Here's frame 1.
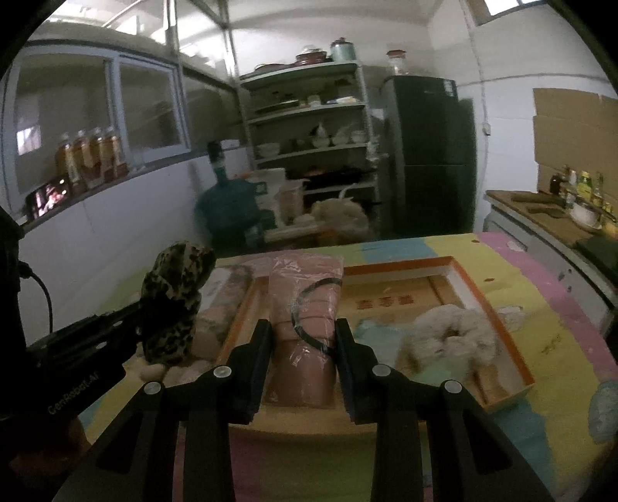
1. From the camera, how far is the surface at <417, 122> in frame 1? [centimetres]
roughly 140 centimeters
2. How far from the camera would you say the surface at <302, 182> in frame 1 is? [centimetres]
roughly 149 centimeters
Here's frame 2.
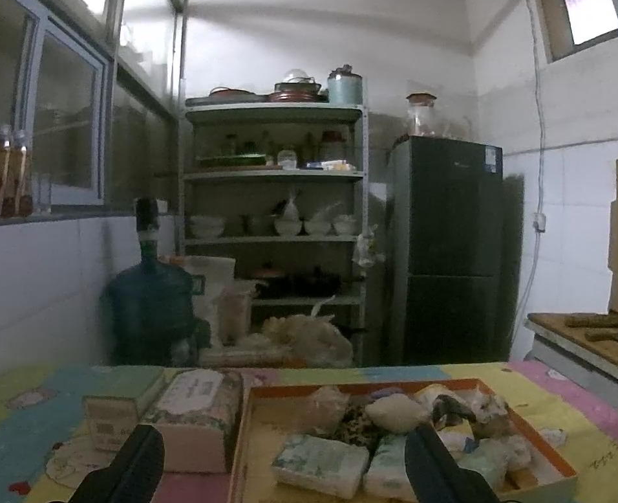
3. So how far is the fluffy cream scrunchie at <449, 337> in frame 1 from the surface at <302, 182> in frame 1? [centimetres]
roughly 144 centimeters
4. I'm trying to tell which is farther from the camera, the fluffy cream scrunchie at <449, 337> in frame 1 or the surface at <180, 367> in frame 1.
the surface at <180, 367> in frame 1
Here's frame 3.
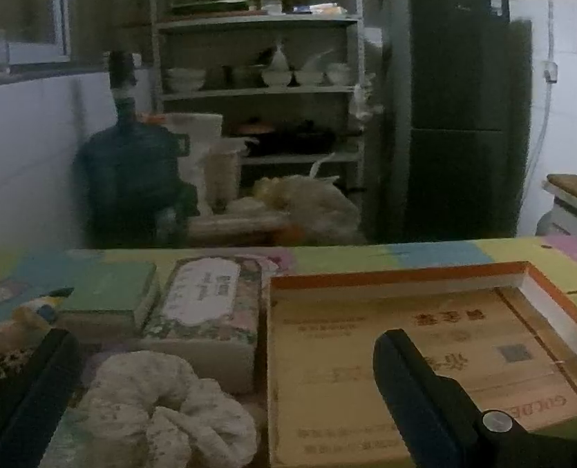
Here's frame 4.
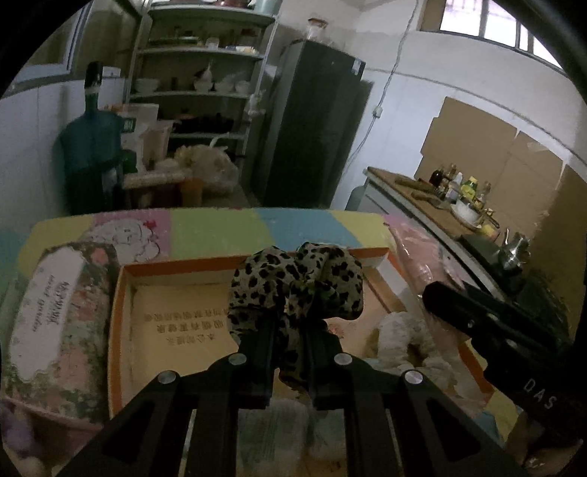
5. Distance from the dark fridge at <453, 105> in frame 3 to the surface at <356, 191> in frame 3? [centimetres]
roughly 68 centimeters
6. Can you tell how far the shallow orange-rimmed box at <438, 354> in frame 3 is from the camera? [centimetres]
roughly 35 centimeters
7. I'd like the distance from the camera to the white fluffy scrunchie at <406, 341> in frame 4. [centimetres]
roughly 18 centimeters
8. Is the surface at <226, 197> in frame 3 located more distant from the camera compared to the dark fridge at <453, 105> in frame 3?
no
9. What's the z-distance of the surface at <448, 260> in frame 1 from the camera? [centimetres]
roughly 31 centimeters
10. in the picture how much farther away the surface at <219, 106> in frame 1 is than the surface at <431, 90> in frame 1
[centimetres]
roughly 27 centimeters
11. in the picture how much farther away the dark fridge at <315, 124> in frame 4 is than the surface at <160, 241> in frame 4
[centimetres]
roughly 144 centimeters
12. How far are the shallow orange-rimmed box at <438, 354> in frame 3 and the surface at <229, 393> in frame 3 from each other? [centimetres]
roughly 18 centimeters
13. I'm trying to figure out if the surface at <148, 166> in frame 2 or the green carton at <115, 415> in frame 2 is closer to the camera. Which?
the green carton at <115, 415> in frame 2
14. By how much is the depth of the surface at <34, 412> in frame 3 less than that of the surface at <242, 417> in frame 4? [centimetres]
2 centimeters
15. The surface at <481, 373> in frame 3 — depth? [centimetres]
roughly 32 centimeters
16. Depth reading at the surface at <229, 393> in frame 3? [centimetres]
roughly 31 centimeters
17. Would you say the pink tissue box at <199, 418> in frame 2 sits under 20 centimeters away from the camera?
no
